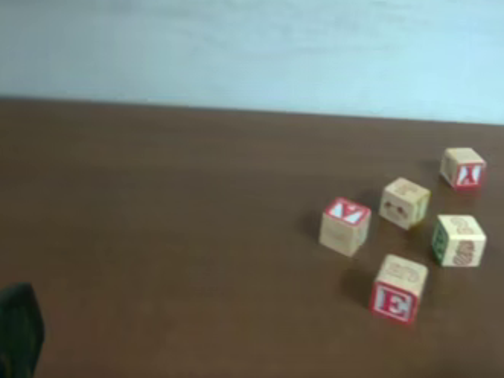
**Robot, how far forward along the gripper's axis is the faintly marked block at pixel (344, 221) from your fingertips, in metres? Round it.**
Looks like 0.24 m.

**Exercise: find the lateral displacement from the fingertips to the cube at pixel (399, 282). Give it in metres. Round it.**
0.08 m right, more or less.

**Test item: indicate whether the pale block at pixel (405, 197) is located left or right of the gripper.**
Right, I think.

**Forward gap along the tool axis between gripper tips and the pale block at pixel (405, 197), in metres? Round it.**
About 0.29 m, forward only.

**Tell me the sideways distance I'd have to cover to line up with the faintly marked block at pixel (344, 221). Give it in metres. Round it.**
That's 0.04 m right.

**Along the line the hand is pointing, how far ahead of the fingertips does the cube at pixel (399, 282) lie, in metres? Round it.**
Approx. 0.18 m.

